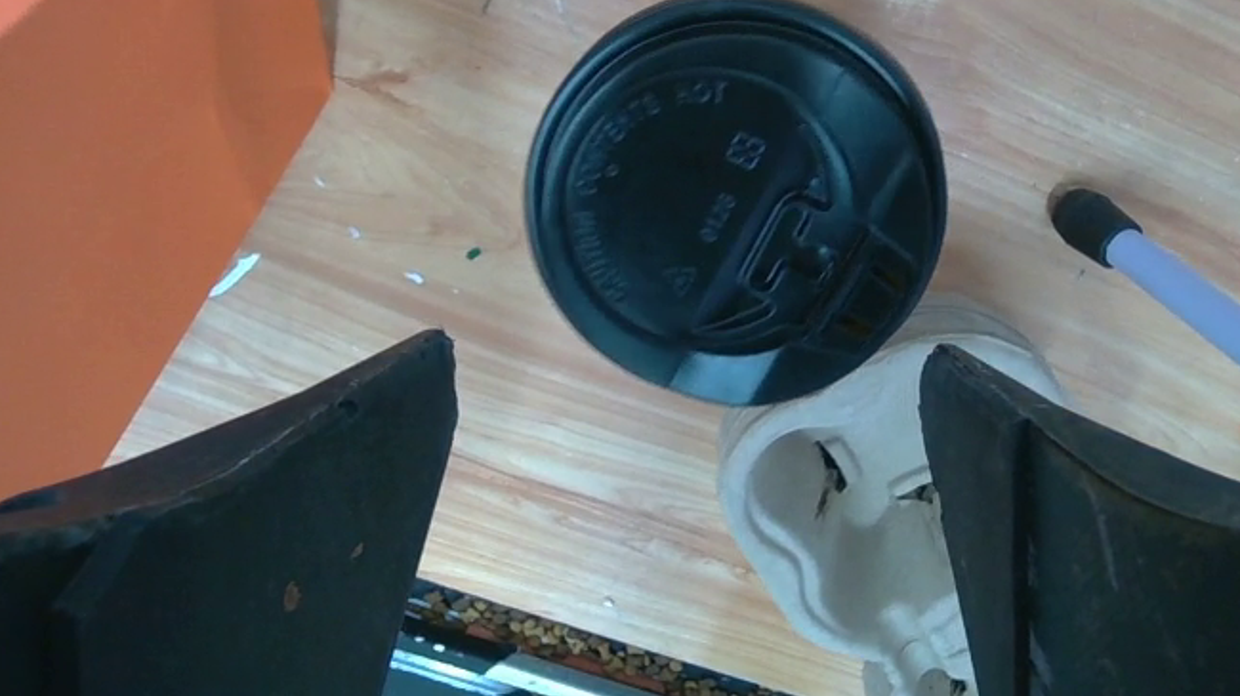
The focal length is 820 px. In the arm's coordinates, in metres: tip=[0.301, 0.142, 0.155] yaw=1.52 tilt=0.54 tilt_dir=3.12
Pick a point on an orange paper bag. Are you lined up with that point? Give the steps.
Orange paper bag: at (123, 56)
Where the gripper would land: (693, 298)
Gap right in the picture ≈ -0.120 m
Gap up in the picture ≈ 0.050 m
Picture right, in the arm's axes = (cos(yaw), sin(yaw)) = (cos(1.52), sin(1.52)) = (0.051, 0.999)
Picture up, in the arm's axes = (-sin(yaw), cos(yaw)) = (-0.999, 0.051)
Move = gap right × picture right + gap up × picture up = -0.120 × (0.051, 0.999) + 0.050 × (-0.999, 0.051) = (-0.056, -0.117) m
Goal = tip + move = (0.301, 0.142) + (-0.056, -0.117) = (0.245, 0.025) m
Length of the move = √((-0.056)² + (-0.117)²) = 0.130 m
Lined up (within 0.02 m)? 0.130 ≥ 0.02, so no
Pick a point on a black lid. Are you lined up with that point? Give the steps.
Black lid: at (735, 180)
Where the gripper would land: (693, 298)
Gap right in the picture ≈ 0.009 m
Gap up in the picture ≈ 0.025 m
Picture right, in the arm's axes = (cos(yaw), sin(yaw)) = (cos(1.52), sin(1.52)) = (0.051, 0.999)
Picture up, in the arm's axes = (-sin(yaw), cos(yaw)) = (-0.999, 0.051)
Move = gap right × picture right + gap up × picture up = 0.009 × (0.051, 0.999) + 0.025 × (-0.999, 0.051) = (-0.025, 0.010) m
Goal = tip + move = (0.301, 0.142) + (-0.025, 0.010) = (0.276, 0.152) m
Length of the move = √((-0.025)² + 0.010²) = 0.027 m
Lined up (within 0.02 m)? 0.027 ≥ 0.02, so no
